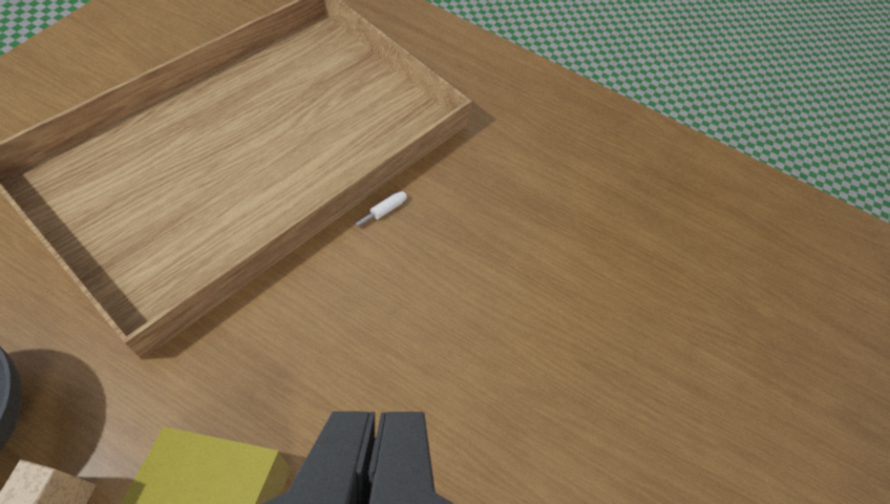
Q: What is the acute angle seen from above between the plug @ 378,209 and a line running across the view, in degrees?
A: 42°
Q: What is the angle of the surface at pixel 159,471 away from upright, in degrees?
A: 56°
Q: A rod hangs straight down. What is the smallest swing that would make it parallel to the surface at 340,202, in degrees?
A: 0°
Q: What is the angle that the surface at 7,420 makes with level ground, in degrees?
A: 83°
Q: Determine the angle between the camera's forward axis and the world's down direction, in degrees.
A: 31°
